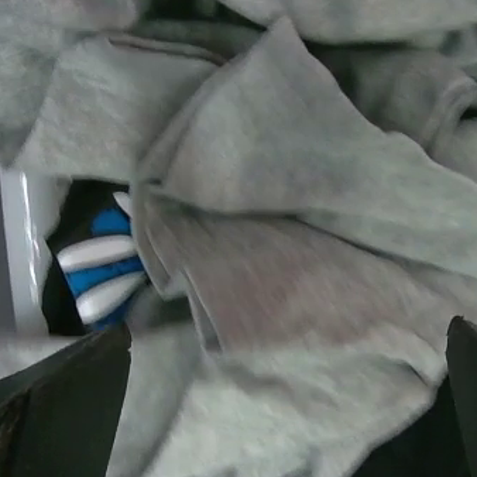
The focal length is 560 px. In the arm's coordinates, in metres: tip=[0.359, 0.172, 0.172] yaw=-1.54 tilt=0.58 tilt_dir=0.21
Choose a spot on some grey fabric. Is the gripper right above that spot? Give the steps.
Grey fabric: pixel (424, 143)
Spot straight below the gripper: (298, 295)
Offset right in the picture ≈ 0.039 m
Offset up in the picture ≈ 0.045 m
Picture right, in the arm's axes = (cos(yaw), sin(yaw)) = (cos(-1.54), sin(-1.54)) = (0.031, -1.000)
Picture up, in the arm's axes = (-sin(yaw), cos(yaw)) = (1.000, 0.031)
Move = offset right × picture right + offset up × picture up = 0.039 × (0.031, -1.000) + 0.045 × (1.000, 0.031) = (0.046, -0.038) m
Goal = tip + move = (0.359, 0.172) + (0.046, -0.038) = (0.405, 0.134) m
Length of the move = √(0.046² + (-0.038)²) = 0.060 m
Lined up (within 0.02 m)? 0.060 ≥ 0.02, so no
